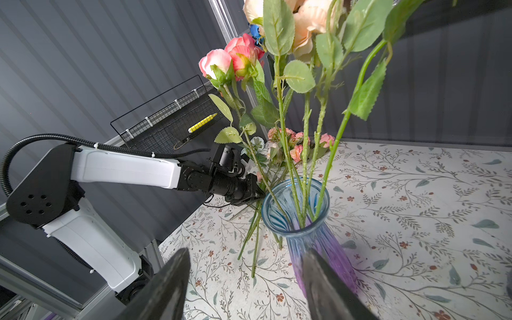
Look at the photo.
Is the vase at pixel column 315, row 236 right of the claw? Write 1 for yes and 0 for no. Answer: 1
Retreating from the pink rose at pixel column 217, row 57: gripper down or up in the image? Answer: down
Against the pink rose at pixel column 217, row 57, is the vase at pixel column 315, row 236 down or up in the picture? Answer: down
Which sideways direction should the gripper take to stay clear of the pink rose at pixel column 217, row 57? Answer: right
